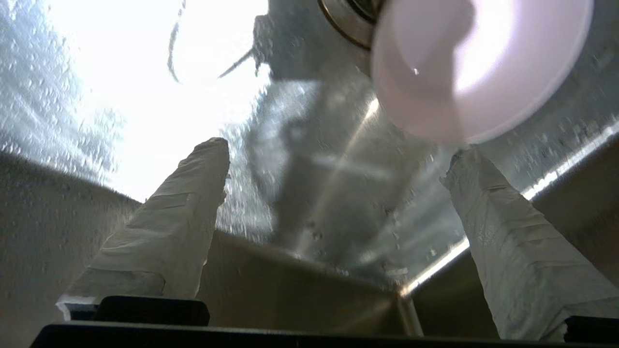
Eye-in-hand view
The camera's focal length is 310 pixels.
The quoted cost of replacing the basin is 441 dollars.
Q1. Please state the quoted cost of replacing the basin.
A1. 441 dollars.

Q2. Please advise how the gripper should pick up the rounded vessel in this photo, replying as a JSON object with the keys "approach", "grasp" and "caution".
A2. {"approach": "Open the fingers and move towards the nearest accessible part of the rim.", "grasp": "Place one finger on each side of the wall and close gently.", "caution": "Surfaces nearby appear wet, so confirm that the hold is secure before lifting."}

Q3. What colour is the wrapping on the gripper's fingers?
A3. The wrapping on the gripper's fingers is white or off-white.

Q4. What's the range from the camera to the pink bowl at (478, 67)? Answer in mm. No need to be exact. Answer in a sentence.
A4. Looking through the camera, the pink bowl at (478, 67) is about 225 mm away.

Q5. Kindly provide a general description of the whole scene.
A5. The view looks down into a metal sink with a shiny surface dotted with what appear to be water droplets. A smooth, pale bowl-like object rests near the drain at the top of the view. Two gripper fingers wrapped in a light-coloured material extend in from the lower left and lower right.

